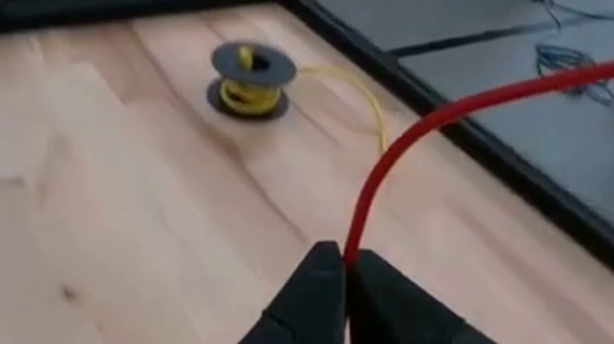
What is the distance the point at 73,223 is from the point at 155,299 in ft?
0.238

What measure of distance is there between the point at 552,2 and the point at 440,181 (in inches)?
123.72

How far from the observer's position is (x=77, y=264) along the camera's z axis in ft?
1.001

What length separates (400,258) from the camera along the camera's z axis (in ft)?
1.185

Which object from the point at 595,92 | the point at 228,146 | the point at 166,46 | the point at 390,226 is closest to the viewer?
the point at 390,226

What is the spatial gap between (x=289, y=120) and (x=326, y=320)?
382mm

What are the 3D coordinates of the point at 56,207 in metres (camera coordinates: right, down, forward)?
(-0.150, 0.021, 0.331)

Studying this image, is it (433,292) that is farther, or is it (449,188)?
(449,188)

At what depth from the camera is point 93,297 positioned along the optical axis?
11.48 inches

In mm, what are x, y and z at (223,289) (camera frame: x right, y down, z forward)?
(-47, 66, 314)

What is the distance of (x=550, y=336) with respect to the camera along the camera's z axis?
0.338 metres

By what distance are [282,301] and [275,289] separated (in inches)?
9.71

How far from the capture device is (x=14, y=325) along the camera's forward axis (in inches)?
10.65

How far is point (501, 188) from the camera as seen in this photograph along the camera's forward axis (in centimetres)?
44.2

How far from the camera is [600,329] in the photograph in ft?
1.152

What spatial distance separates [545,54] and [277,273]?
2563mm

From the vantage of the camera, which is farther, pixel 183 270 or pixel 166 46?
pixel 166 46

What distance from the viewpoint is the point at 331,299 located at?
0.266 ft

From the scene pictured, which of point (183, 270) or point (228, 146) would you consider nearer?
point (183, 270)

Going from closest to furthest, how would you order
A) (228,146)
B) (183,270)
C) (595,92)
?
(183,270) < (228,146) < (595,92)

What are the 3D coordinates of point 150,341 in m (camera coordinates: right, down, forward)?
(-0.079, 0.085, 0.280)

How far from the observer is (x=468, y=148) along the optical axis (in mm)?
465

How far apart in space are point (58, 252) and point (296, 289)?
263mm
